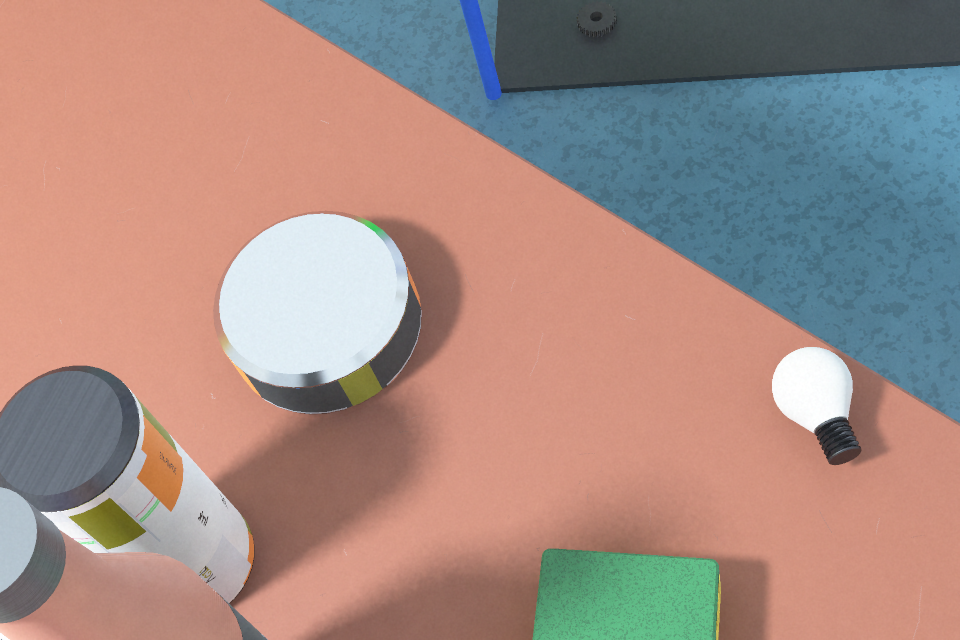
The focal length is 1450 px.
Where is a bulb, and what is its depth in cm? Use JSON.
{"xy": [818, 399], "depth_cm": 55.4}
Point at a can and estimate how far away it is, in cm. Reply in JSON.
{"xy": [318, 312], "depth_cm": 60.1}
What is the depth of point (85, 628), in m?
0.383
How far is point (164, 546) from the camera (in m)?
0.519
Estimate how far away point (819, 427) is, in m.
0.556
